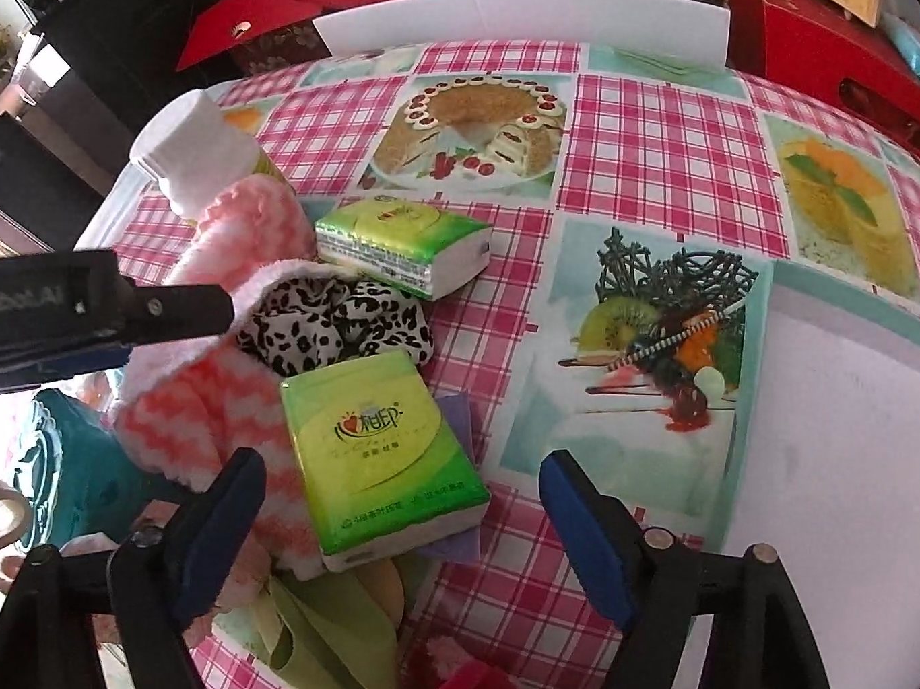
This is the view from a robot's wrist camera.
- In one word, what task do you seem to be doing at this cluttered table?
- Tidying
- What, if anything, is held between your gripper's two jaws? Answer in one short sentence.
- The gripper isn't holding anything; its jaws are open.
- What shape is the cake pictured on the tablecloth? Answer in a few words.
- A ring with a piece cut out
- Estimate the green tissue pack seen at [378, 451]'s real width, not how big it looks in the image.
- Roughly 0.045 m
